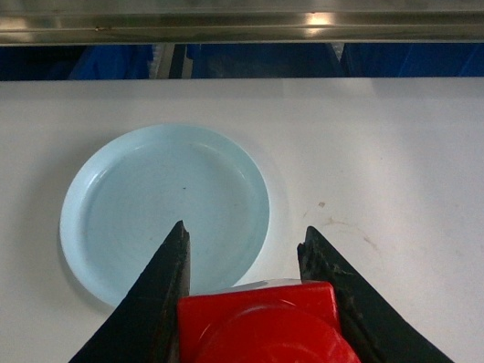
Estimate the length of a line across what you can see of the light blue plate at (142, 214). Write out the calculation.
Physical size ≈ 18.4 cm
Edges: (60, 226), (268, 196)
Size in pixels = √((268 - 60)² + (226 - 196)²) = 210 px
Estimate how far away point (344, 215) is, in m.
0.34
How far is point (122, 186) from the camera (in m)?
0.35
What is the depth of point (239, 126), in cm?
40.7
